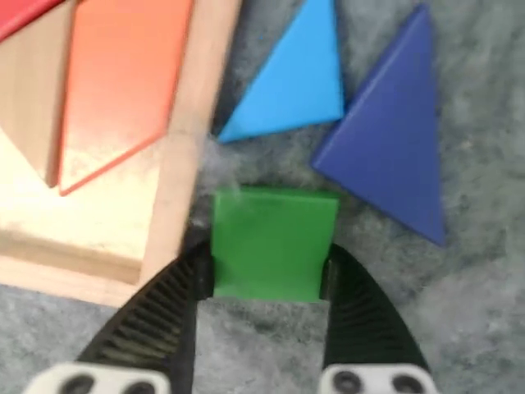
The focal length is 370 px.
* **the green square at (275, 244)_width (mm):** 35
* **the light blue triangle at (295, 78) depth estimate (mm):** 93
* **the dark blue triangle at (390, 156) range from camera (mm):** 100
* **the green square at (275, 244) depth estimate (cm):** 11.0
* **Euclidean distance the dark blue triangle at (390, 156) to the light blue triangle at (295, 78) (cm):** 3.3
